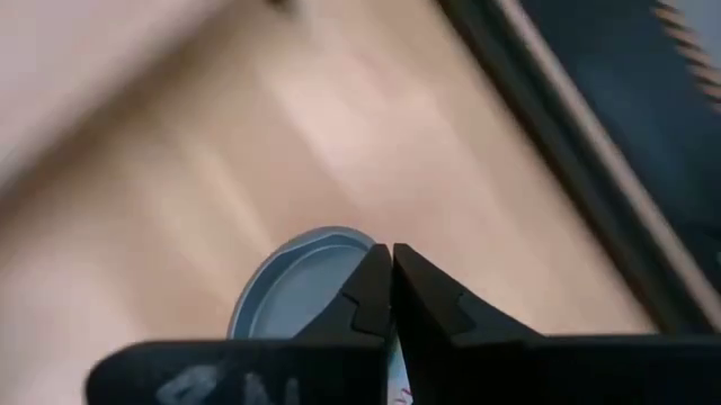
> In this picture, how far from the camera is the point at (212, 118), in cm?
About 20.1 cm.
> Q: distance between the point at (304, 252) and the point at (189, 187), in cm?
About 10.9 cm.
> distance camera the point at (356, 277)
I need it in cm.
About 8.1 cm.
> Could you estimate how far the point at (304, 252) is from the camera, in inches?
About 5.0 in.
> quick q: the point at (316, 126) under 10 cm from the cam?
No.
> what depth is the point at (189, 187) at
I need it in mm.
About 203 mm.
